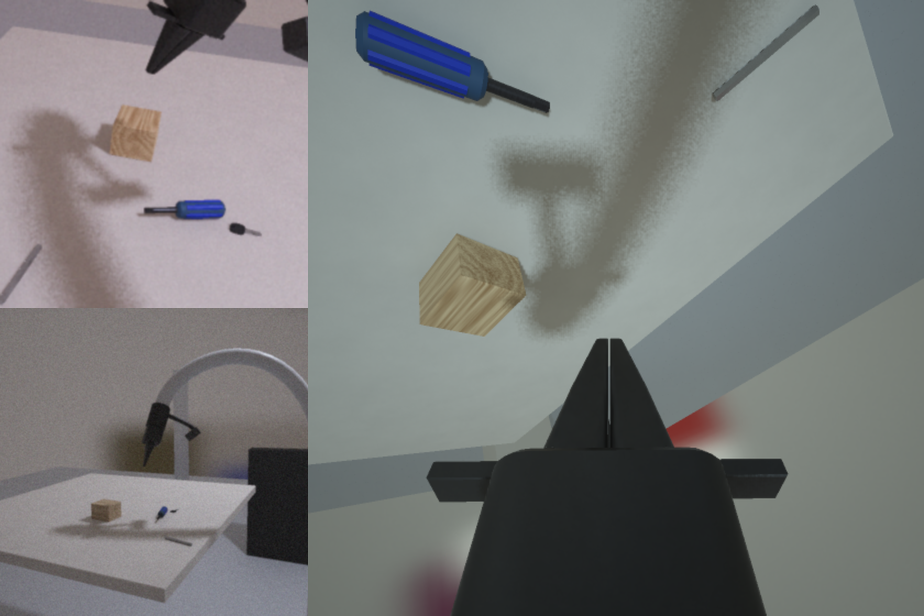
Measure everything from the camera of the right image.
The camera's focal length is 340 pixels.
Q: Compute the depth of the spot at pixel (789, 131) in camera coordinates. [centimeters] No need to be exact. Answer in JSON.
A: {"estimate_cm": 32}
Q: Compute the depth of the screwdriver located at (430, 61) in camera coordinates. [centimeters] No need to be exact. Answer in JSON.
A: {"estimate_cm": 18}
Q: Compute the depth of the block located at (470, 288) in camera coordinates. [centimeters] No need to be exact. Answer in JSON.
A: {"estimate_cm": 28}
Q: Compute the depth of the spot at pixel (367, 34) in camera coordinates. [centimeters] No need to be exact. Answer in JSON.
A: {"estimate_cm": 16}
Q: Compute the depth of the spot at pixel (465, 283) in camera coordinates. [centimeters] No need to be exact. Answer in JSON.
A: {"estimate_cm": 27}
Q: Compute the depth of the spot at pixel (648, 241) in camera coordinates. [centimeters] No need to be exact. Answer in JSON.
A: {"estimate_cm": 38}
